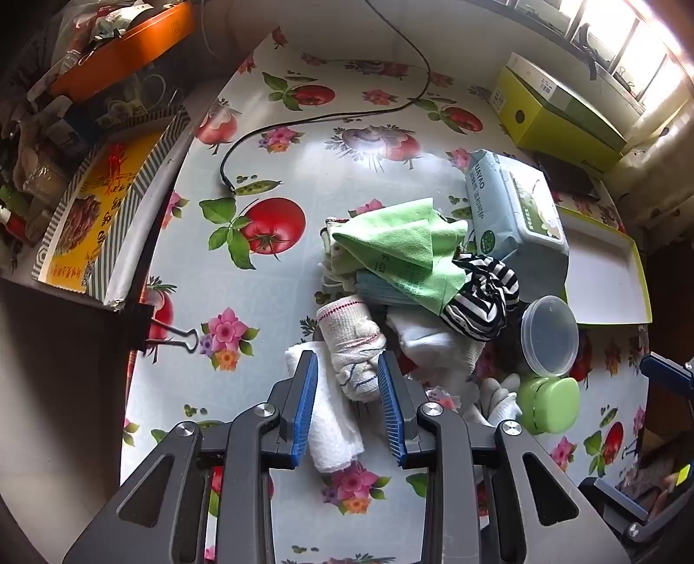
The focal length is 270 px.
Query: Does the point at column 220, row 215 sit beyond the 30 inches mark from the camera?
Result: no
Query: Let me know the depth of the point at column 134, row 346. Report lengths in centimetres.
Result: 21.4 centimetres
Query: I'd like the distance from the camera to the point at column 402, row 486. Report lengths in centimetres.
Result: 18.8 centimetres
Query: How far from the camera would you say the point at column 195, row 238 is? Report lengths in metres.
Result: 0.251 metres
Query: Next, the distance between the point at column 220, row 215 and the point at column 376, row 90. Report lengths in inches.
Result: 12.8 inches
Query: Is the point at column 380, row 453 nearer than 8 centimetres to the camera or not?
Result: no
